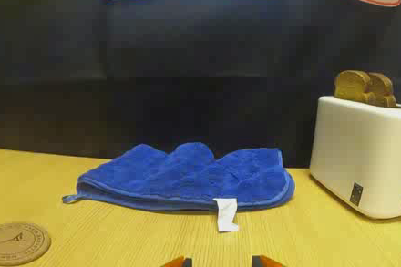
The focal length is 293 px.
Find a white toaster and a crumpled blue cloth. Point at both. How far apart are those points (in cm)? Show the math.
White toaster: at (377, 154), depth ≈ 30.7 cm
Crumpled blue cloth: at (186, 176), depth ≈ 38.4 cm
Difference across the image ≈ 23.2 cm
Depth difference = 38.4 - 30.7 = 7.7 cm
Straight-line distance = sqrt(difference across the image^2 + depth difference^2) = sqrt(23.2^2 + 7.7^2) = 24.4 cm
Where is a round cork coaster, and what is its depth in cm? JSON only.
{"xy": [14, 243], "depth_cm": 22.5}
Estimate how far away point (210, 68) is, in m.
0.52
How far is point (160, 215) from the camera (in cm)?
32.9
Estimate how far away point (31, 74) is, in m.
0.51
